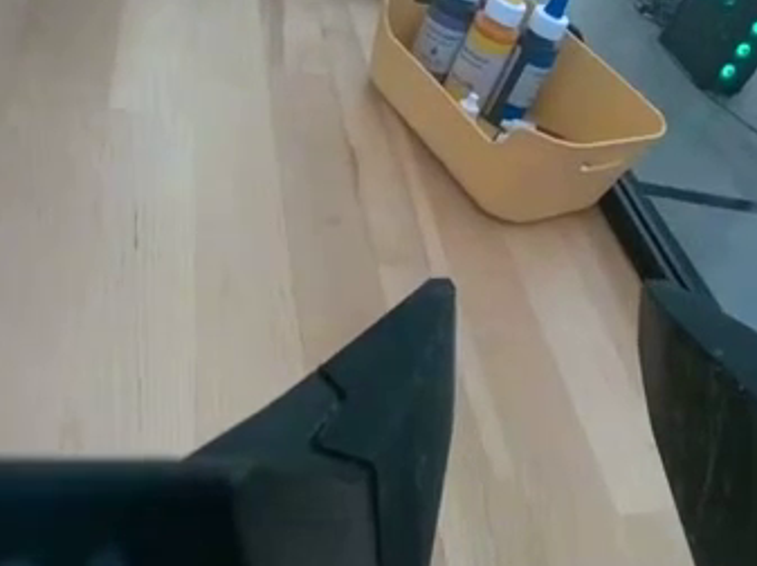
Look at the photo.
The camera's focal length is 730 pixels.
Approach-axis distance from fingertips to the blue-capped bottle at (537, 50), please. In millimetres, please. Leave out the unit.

437

